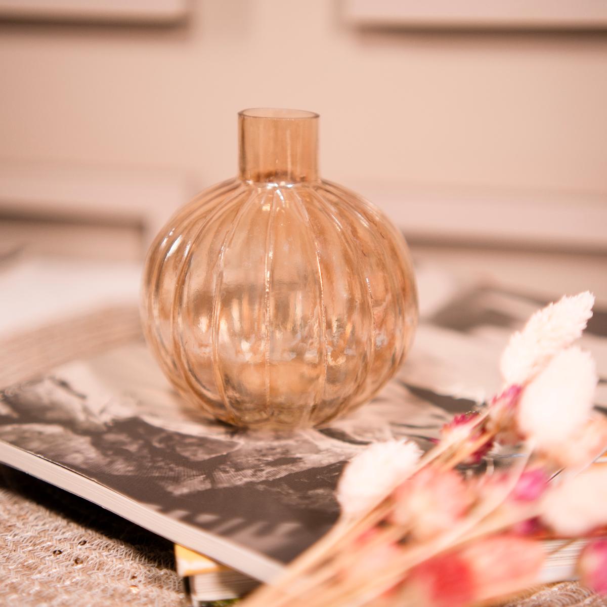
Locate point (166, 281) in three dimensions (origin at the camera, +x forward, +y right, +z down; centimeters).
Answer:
(30, -6, -1)

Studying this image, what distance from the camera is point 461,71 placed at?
552 mm

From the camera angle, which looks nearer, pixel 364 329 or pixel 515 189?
pixel 364 329

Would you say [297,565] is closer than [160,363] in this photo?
Yes

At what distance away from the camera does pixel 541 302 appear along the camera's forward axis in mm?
491

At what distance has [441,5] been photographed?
0.52 metres

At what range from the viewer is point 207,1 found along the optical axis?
1.86ft

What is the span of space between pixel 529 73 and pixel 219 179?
29 centimetres

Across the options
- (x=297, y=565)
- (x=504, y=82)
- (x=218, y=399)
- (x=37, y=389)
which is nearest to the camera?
(x=297, y=565)

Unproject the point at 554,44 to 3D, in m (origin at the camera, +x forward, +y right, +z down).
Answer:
(0.53, 0.20, -0.21)

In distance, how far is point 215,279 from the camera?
0.93 ft

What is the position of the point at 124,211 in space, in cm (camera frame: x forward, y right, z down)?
(63, -17, -9)

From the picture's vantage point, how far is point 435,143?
0.58 m

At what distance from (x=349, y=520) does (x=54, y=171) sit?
53 cm

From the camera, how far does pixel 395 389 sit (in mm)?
364

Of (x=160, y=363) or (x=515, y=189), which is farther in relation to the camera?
(x=515, y=189)

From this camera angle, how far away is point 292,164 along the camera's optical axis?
300mm

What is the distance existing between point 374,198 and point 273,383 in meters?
0.34

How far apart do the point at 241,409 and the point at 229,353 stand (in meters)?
0.03

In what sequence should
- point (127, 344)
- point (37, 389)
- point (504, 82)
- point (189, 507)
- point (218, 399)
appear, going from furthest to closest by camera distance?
1. point (504, 82)
2. point (127, 344)
3. point (37, 389)
4. point (218, 399)
5. point (189, 507)

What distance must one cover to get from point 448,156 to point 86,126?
348 mm

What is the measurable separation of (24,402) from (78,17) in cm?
40

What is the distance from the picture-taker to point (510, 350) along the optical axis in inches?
9.7
